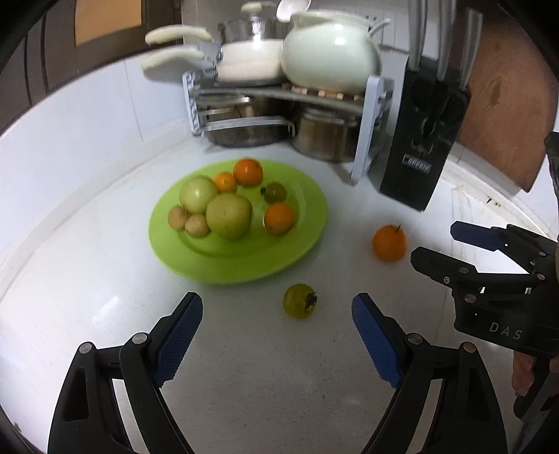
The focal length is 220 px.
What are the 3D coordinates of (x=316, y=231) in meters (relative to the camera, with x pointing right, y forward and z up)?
(0.041, 0.225, 0.007)

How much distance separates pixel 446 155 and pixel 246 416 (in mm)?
364

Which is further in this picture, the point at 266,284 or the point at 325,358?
the point at 266,284

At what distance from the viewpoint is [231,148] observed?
409 millimetres

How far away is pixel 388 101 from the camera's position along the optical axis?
27.3cm

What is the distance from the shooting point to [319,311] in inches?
7.25

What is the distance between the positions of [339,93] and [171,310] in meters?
0.339

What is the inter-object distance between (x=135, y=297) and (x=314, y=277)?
191 millimetres

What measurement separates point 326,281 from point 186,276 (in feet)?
0.443

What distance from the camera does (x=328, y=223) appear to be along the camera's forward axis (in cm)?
26.0

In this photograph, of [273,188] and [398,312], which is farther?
[273,188]

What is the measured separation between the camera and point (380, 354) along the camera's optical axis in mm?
72

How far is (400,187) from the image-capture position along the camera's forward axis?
27.6cm

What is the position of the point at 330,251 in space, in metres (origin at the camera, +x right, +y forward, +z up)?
(0.058, 0.230, -0.016)

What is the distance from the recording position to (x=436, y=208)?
0.938ft

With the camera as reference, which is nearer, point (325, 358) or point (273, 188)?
point (325, 358)

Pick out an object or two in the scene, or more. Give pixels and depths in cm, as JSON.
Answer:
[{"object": "white counter", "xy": [245, 384], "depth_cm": 14.0}, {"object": "lime-green plastic plate", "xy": [300, 244], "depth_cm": 21.4}, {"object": "small round yellow-green fruit", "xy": [299, 300], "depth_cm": 16.7}]

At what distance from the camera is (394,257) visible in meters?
0.204
